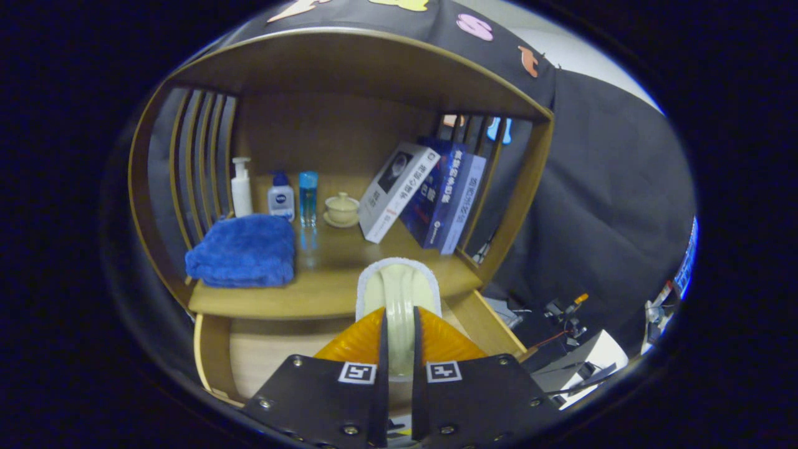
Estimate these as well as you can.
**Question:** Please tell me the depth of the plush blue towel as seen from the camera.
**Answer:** The scene depth at the plush blue towel is 22.4 cm.

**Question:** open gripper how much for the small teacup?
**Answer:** The small teacup is approximately 6.7 cm in width.

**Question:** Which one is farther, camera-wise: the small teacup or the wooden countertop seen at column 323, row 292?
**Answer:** Between the small teacup and the wooden countertop, the one lying at greater depth is the small teacup.

